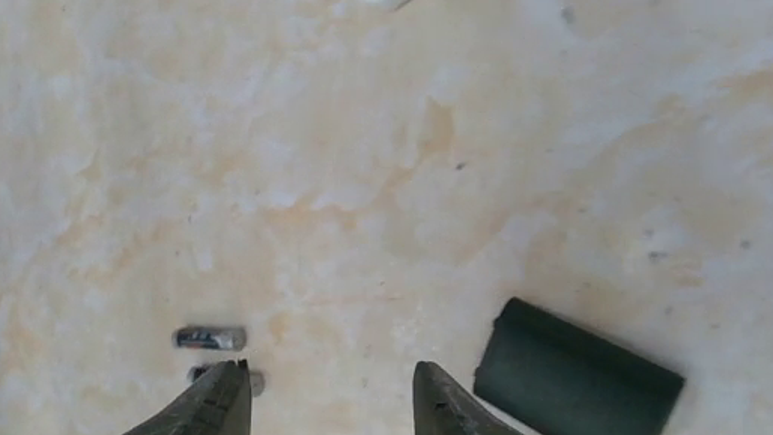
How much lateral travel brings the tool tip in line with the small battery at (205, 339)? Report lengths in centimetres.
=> Measured sideways from the fingers, the position of the small battery at (205, 339) is 6.2 cm left.
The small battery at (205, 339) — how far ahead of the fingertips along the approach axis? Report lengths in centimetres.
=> Along the tool axis, the small battery at (205, 339) sits beyond the tool tip by 10.0 cm.
